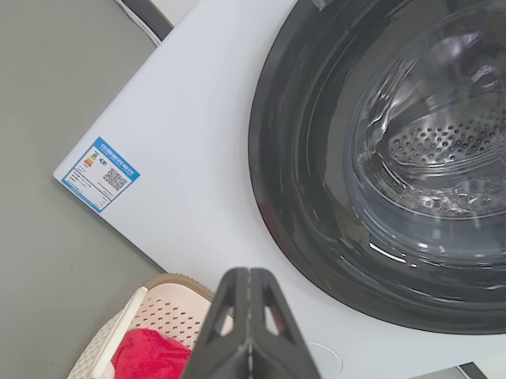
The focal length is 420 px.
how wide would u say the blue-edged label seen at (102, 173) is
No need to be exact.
7 centimeters
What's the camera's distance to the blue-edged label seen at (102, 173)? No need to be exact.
56 centimeters
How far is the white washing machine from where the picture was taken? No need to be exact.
45 centimeters
